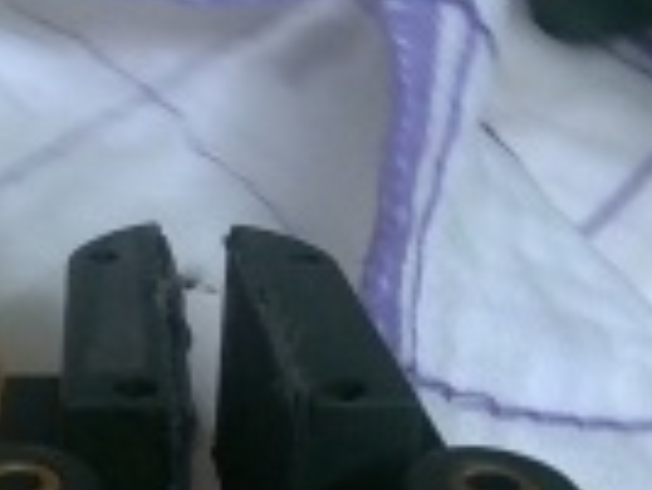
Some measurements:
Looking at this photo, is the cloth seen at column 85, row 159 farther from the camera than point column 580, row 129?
No
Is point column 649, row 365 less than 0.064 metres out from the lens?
No
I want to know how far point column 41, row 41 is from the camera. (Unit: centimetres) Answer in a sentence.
The camera is separated from point column 41, row 41 by 12.6 centimetres.
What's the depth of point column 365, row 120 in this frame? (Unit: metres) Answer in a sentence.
From the viewpoint of this photo, point column 365, row 120 is 0.130 metres away.
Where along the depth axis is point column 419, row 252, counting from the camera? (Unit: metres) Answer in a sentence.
The camera sees point column 419, row 252 at a depth of 0.118 metres.
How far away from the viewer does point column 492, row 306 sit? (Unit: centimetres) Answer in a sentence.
In this image, the depth of point column 492, row 306 is roughly 12.7 centimetres.
